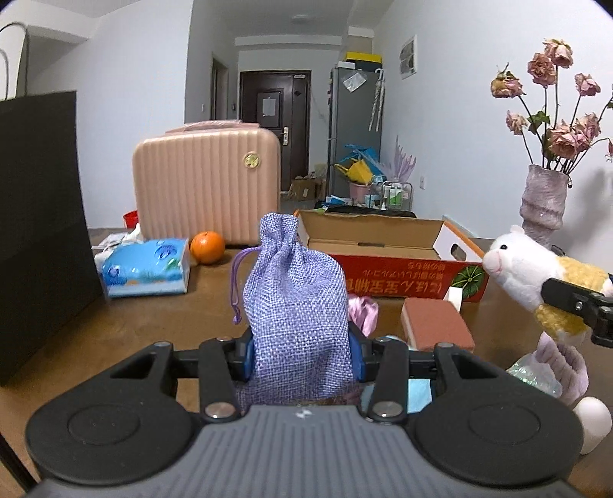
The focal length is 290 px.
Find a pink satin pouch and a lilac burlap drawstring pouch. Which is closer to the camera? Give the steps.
Pink satin pouch: pixel (364, 310), depth ~ 25.5 cm
Lilac burlap drawstring pouch: pixel (297, 303), depth ~ 13.0 cm
Depths: 13.0 < 25.5
Closer to the camera: lilac burlap drawstring pouch
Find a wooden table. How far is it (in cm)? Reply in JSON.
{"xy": [161, 318], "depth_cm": 34.5}
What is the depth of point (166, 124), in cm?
231.9
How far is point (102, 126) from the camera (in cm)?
223.8
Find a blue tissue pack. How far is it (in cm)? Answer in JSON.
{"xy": [148, 270], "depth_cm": 37.2}
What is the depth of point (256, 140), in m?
0.48
